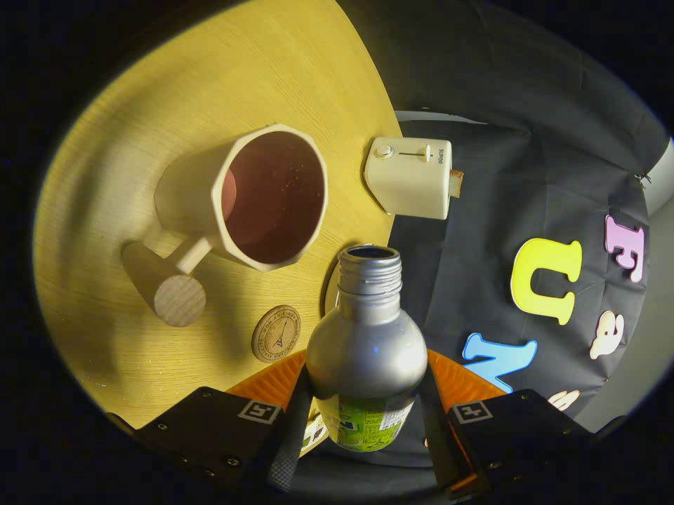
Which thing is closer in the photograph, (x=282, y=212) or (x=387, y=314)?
(x=387, y=314)

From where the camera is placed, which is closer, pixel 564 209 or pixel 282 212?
pixel 282 212

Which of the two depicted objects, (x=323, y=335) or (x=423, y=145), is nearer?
(x=323, y=335)

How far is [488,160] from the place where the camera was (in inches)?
25.45

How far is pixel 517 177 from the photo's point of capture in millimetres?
595

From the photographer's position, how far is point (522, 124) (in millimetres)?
549

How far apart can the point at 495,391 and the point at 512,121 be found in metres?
1.045

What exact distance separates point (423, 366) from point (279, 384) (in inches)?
2.94

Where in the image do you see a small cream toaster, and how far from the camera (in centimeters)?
(411, 177), 35.3 centimeters

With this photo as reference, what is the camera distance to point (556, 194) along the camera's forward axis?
523mm

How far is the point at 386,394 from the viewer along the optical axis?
0.278ft

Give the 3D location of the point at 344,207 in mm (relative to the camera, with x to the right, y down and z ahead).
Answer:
(10, -82, 364)

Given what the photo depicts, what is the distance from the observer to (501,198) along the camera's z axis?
61.0 centimetres

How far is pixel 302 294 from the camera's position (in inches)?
11.76

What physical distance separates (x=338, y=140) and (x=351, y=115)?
0.077 metres

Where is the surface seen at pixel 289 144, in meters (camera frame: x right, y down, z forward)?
(-0.027, -0.064, 0.106)

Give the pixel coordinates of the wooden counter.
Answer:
[126,175]

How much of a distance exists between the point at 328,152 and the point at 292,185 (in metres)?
0.205

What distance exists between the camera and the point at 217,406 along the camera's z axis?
0.208 ft
